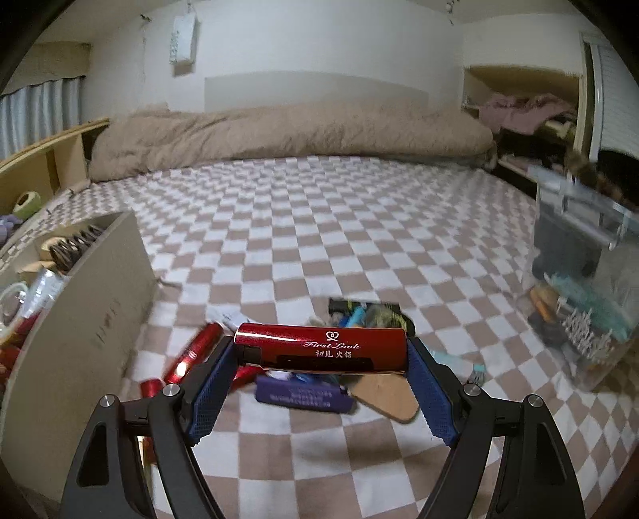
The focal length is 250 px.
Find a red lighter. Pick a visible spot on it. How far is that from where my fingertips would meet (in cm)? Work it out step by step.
Where the fingertips would meet: pixel (323, 342), depth ≈ 12.9 cm
Red lighter: pixel (323, 349), depth ≈ 10.1 cm
Ahead = object depth − fingertip depth = 10.1 − 12.9 = -2.8 cm
Right of the fingertips ≈ 0.0 cm
Down from the fingertips ≈ -0.5 cm
Total distance = √(ahead² + right² + down²) = √((-2.8)² + 0.0² + (-0.5)²) = 2.8 cm
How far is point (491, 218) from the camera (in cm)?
50.1
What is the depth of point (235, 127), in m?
0.819
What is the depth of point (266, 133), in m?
0.806
